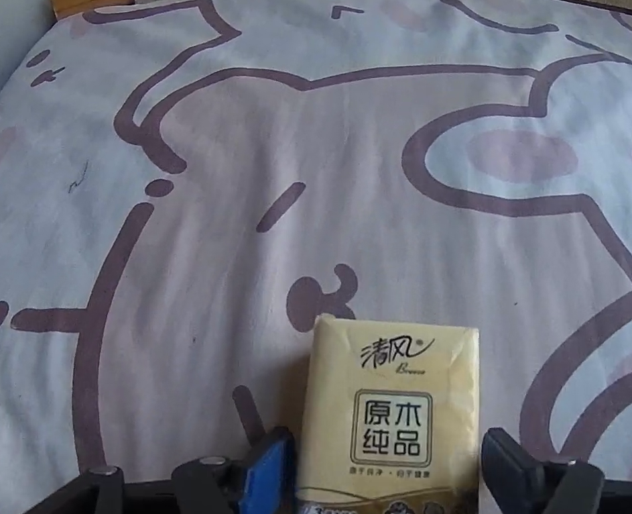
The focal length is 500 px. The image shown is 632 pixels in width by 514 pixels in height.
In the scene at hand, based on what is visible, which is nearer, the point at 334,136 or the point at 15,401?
the point at 15,401

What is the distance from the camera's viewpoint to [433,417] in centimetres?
12.8

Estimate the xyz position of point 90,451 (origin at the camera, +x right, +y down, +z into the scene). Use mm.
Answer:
(-84, 67, 158)

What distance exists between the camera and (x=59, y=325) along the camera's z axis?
19.2 cm

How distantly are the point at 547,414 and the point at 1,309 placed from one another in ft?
0.775

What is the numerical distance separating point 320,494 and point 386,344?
0.153 ft

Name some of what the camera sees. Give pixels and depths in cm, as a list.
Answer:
- bear-print bed sheet (323, 155): 24.4 cm
- yellow tissue pack (390, 423): 12.9 cm

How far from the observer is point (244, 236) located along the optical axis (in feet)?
0.700

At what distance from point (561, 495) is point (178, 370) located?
0.139m

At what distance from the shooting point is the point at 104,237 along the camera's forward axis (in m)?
0.219

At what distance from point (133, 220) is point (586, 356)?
206mm

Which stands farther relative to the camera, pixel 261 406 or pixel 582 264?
pixel 582 264

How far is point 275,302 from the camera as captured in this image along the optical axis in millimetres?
192

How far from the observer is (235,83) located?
0.291 meters

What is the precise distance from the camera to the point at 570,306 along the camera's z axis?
18.5cm

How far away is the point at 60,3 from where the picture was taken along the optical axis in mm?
382

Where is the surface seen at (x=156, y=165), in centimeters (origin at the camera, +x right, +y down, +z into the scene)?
(-8.3, -4.8, 24.7)

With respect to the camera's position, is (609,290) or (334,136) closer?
(609,290)
